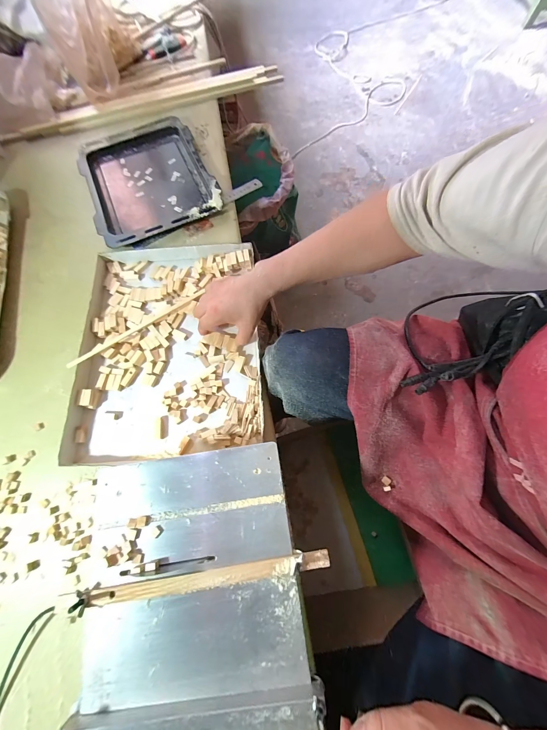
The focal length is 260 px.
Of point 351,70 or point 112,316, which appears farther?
point 351,70

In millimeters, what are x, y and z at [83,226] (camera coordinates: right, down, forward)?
(-413, -301, 569)

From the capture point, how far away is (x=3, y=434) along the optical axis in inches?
17.14

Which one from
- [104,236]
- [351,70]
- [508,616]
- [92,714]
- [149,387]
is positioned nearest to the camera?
[92,714]

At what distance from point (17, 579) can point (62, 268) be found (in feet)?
1.76

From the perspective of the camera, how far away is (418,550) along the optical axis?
0.39 metres

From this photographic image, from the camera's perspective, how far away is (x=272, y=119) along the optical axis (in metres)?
1.63

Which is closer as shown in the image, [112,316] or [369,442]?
[369,442]

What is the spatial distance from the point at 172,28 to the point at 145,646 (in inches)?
58.66

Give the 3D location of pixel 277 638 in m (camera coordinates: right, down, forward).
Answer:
(0.004, 0.275, 0.263)

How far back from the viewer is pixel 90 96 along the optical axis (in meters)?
0.69

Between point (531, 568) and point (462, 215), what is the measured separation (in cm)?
37.6

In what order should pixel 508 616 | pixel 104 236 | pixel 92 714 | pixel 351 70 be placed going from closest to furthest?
pixel 92 714 < pixel 508 616 < pixel 104 236 < pixel 351 70

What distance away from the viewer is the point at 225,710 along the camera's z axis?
23.6cm

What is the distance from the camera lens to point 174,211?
0.58 m

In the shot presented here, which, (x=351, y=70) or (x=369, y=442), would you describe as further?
(x=351, y=70)

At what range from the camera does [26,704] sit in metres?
0.32

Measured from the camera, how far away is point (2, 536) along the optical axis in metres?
0.38

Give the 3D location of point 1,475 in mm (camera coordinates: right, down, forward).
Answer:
(-427, 174, 411)

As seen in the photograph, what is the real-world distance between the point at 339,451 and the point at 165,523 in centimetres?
46.0

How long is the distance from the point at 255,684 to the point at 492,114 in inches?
106.00

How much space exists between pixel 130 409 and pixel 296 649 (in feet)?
1.25

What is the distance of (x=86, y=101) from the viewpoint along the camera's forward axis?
701mm
